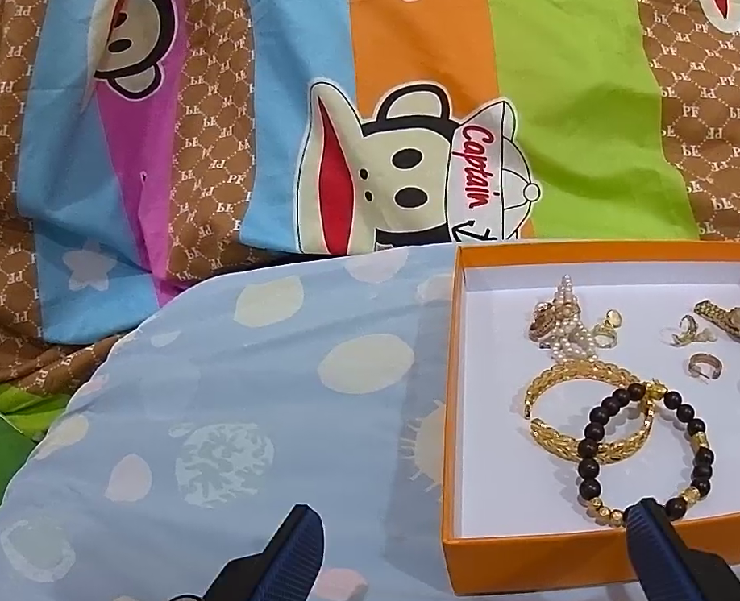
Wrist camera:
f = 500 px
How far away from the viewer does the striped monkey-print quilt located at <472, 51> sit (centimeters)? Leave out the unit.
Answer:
41.4
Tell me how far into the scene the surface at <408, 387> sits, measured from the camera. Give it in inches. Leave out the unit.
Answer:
9.3
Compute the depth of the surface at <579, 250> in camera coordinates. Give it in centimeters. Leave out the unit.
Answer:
28.1
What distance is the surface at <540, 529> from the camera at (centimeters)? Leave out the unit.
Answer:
15.0
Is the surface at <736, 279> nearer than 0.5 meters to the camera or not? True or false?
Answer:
true
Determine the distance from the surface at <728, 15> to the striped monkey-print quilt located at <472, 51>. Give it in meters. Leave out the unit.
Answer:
0.294
